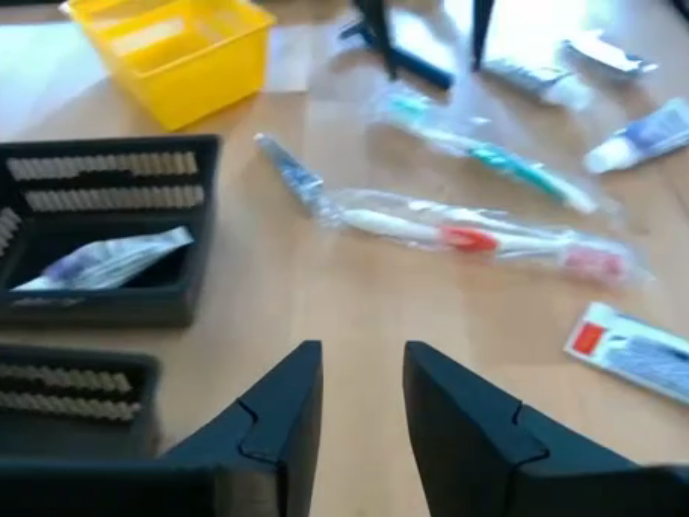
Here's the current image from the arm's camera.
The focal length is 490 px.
The small tube at pixel (618,345) lies roughly 18.9 cm from the fingertips.
